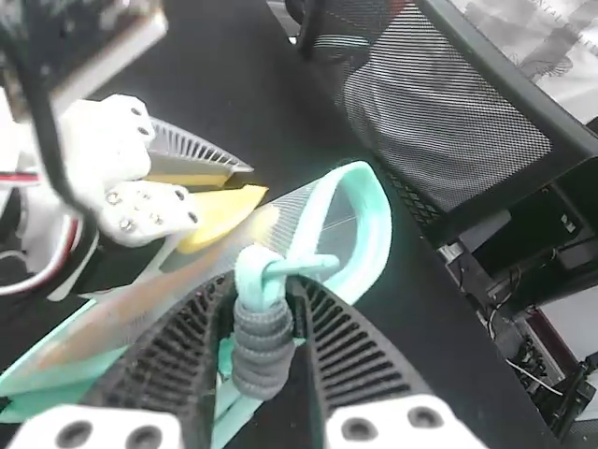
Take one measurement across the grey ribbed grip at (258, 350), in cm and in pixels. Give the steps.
Actual size ≈ 1.7 cm
Edge pixels: (234, 350), (293, 350)
Size in pixels = 293 − 234 = 59 px
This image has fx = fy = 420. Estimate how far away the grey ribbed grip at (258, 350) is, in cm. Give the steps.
Distance from the camera = focal length × actual size / size in pixels = 420 × 1.7 / 59 = 12.1 cm
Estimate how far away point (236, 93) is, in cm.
47.3
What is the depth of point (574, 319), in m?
1.58
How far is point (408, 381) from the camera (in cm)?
8.6
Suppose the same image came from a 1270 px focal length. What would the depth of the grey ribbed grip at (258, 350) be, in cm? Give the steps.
Distance from the camera = focal length × actual size / size in pixels = 1270 × 1.7 / 59 = 36.6 cm
